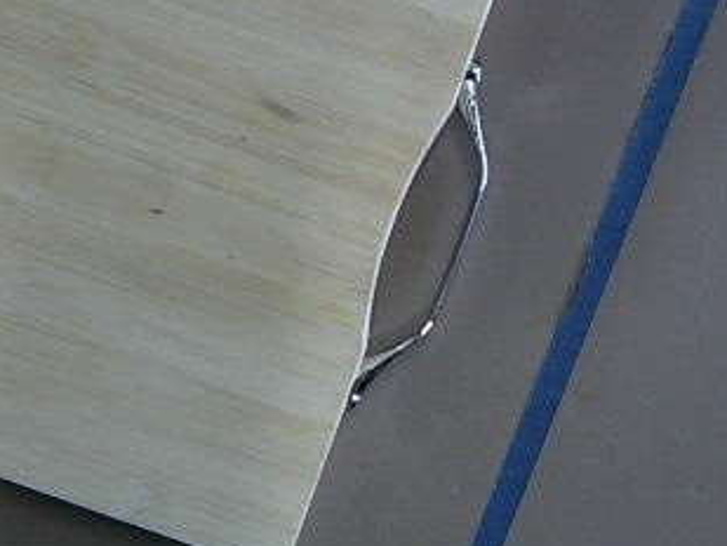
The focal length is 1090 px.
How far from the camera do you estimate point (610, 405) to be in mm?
356

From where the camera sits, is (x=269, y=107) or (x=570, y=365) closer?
(x=269, y=107)

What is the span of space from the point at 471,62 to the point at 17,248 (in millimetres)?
153

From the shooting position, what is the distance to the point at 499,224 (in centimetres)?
34.6

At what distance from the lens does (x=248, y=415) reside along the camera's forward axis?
351mm

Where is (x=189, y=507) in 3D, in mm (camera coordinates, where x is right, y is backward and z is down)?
(-55, -358, 74)

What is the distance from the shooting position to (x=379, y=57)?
1.076ft

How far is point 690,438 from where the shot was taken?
356mm

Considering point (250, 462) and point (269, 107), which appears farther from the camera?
point (250, 462)

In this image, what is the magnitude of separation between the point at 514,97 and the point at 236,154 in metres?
0.089

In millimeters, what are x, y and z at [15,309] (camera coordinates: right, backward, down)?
(-109, -347, 11)

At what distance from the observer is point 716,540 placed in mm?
362

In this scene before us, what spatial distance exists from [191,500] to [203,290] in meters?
0.069

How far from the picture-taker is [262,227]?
339 millimetres

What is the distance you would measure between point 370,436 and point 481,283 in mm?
62

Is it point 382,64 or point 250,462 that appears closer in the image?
point 382,64

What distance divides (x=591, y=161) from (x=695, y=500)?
0.117m

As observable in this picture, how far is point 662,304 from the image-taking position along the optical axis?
1.145 feet

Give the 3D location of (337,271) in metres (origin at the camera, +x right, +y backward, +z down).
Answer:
(-0.008, -0.341, -0.001)

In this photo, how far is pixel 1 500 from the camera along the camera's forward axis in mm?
370
